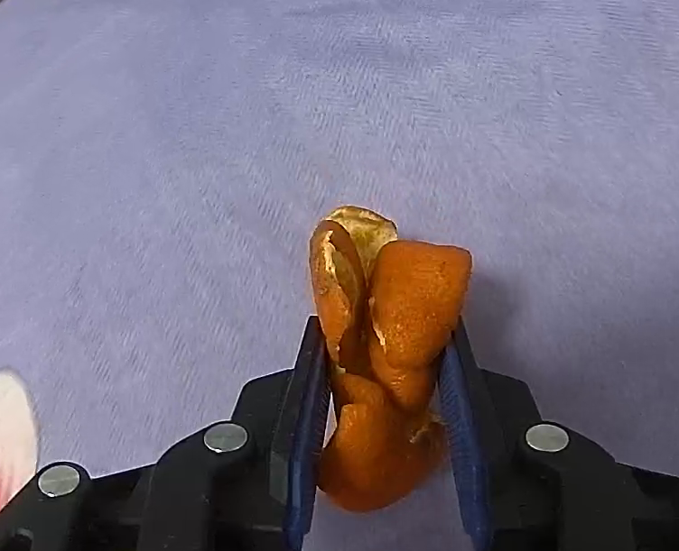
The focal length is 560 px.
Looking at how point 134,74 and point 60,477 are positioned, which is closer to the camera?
point 60,477

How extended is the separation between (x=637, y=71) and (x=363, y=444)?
0.458 ft

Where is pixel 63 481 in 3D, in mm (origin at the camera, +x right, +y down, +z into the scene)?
(-40, 31, 70)

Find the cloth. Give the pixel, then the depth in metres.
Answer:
[564,80], 0.156 metres

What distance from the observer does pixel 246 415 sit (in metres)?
0.091

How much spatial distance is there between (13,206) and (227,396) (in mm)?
135

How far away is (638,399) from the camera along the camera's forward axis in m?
0.118

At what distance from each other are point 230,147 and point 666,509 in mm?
164

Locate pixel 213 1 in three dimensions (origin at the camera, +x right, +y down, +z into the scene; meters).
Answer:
(-0.059, -0.122, 0.225)

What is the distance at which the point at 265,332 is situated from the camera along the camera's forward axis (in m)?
0.152

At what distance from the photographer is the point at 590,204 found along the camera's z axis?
0.140 m

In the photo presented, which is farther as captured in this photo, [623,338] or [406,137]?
[406,137]

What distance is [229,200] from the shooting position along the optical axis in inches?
6.85

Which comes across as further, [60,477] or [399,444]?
[399,444]

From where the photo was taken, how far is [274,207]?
0.552ft

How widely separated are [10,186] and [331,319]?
181 mm

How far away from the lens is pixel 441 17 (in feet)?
0.588

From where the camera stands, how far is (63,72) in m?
0.235
